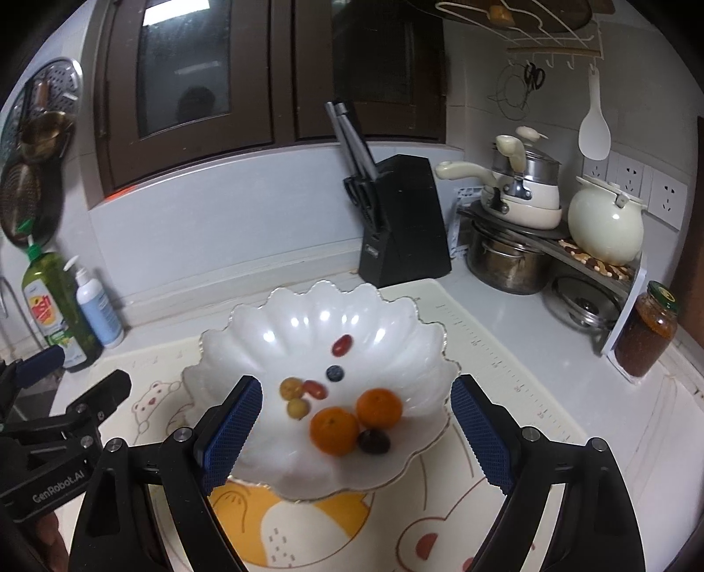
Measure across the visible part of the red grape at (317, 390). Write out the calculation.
Actual size ≈ 3.0 cm
Edges: (303, 382), (327, 396)
Size in pixels = √((327 − 303)² + (396 − 382)²) = 28 px
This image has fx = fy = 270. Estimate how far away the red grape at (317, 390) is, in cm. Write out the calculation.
Depth = focal length × actual size / size in pixels = 270 × 3.0 / 28 = 28.9 cm
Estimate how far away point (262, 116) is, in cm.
39.5
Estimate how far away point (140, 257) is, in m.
0.374
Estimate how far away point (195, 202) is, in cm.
37.7
